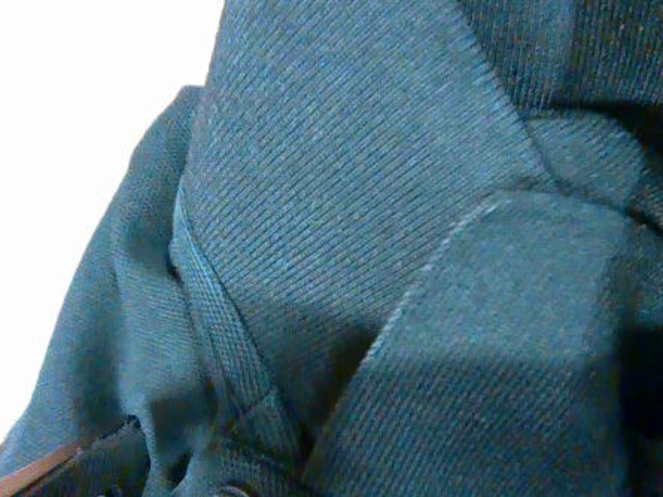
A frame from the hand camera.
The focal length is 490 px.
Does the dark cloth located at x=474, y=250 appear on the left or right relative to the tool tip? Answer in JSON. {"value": "right"}
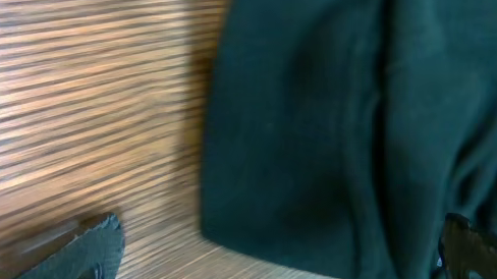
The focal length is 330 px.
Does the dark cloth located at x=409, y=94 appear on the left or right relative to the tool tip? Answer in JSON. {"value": "right"}
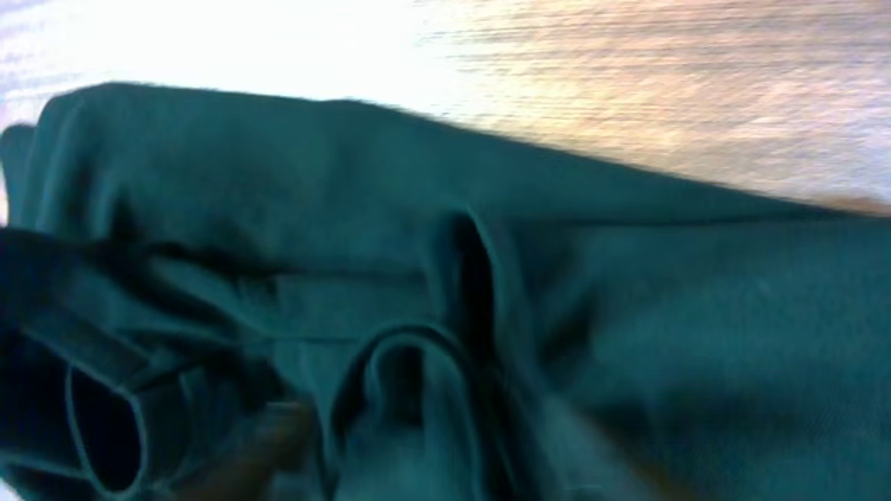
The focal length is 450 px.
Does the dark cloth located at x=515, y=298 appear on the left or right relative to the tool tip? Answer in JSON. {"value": "right"}
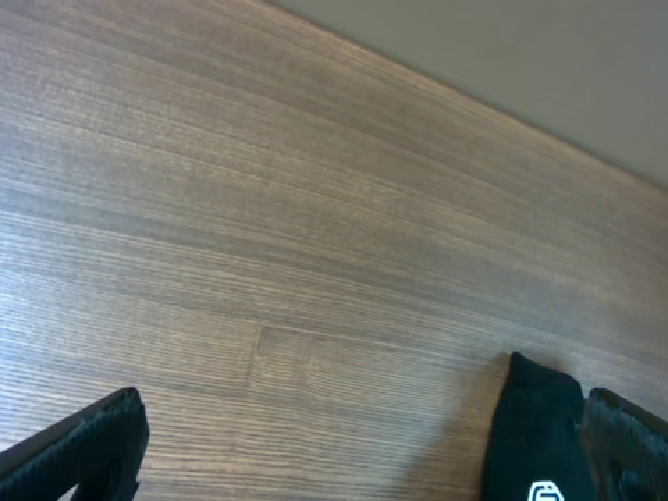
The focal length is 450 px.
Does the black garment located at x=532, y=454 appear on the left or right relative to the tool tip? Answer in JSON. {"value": "right"}
